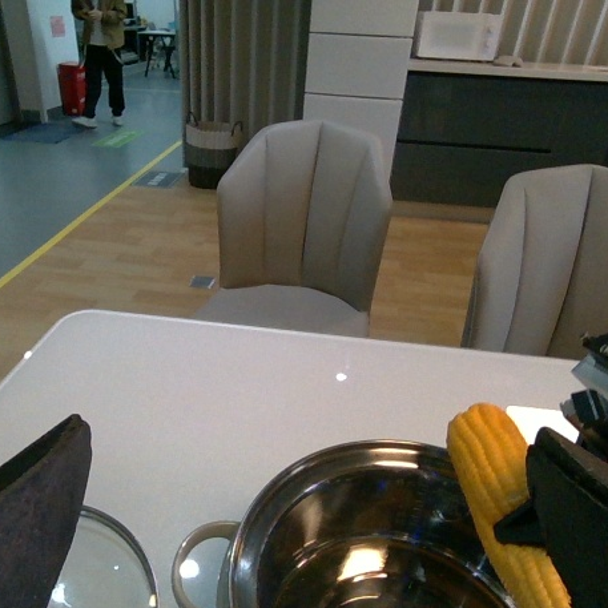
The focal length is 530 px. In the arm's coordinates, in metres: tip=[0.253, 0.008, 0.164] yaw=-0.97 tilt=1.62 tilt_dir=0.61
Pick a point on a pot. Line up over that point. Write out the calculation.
Pot: pixel (281, 499)
Where the gripper would land: below the picture
Error right in the picture ≈ 0.013 m
Error up in the picture ≈ 0.187 m
Picture right, in the arm's axes = (cos(yaw), sin(yaw)) = (cos(-0.97), sin(-0.97)) = (0.565, -0.825)
Picture up, in the arm's axes = (-sin(yaw), cos(yaw)) = (0.825, 0.565)
Move = error right × picture right + error up × picture up = 0.013 × (0.565, -0.825) + 0.187 × (0.825, 0.565) = (0.162, 0.095) m
Goal = tip + move = (0.253, 0.008) + (0.162, 0.095) = (0.415, 0.103) m
Distance to move = √(0.162² + 0.095²) = 0.188 m
Lined up already (within 0.02 m)? 0.188 ≥ 0.02, so no
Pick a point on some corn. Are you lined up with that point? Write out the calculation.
Corn: pixel (500, 499)
Where the gripper would land: below the picture
Error right in the picture ≈ 0.131 m
Error up in the picture ≈ 0.138 m
Picture right, in the arm's axes = (cos(yaw), sin(yaw)) = (cos(-0.97), sin(-0.97)) = (0.565, -0.825)
Picture up, in the arm's axes = (-sin(yaw), cos(yaw)) = (0.825, 0.565)
Move = error right × picture right + error up × picture up = 0.131 × (0.565, -0.825) + 0.138 × (0.825, 0.565) = (0.188, -0.030) m
Goal = tip + move = (0.253, 0.008) + (0.188, -0.030) = (0.441, -0.022) m
Distance to move = √(0.188² + (-0.030)²) = 0.190 m
Lined up (within 0.02 m)? 0.190 ≥ 0.02, so no
